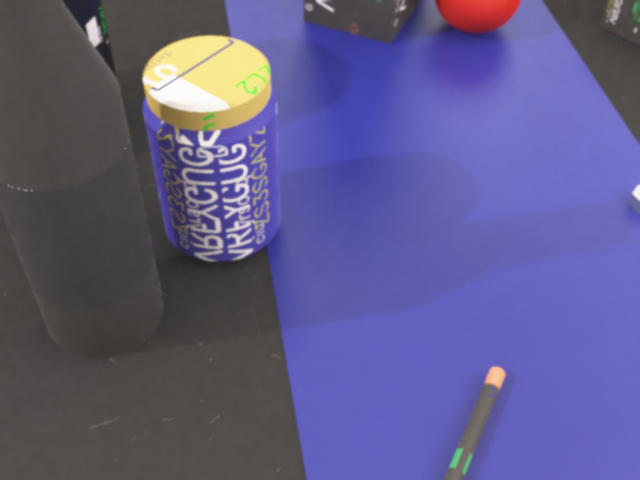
[request] Do you think the surface at (202, 417) or the surface at (133, 123) is closer to the camera?
a) the surface at (133, 123) b) the surface at (202, 417)
[reply] b)
[request] What's the depth to the jar at (214, 146)?
a) 38.1 cm b) 23.3 cm c) 101.7 cm d) 62.2 cm
[reply] a)
[request] If you measured from the camera, would the surface at (119, 150) or the surface at (195, 235) be closer?
a) the surface at (119, 150) b) the surface at (195, 235)
[reply] a)
[request] Could you tell me how far apart the surface at (202, 417) and the jar at (214, 146) really are?
a) 8.9 cm b) 12.8 cm
[reply] b)
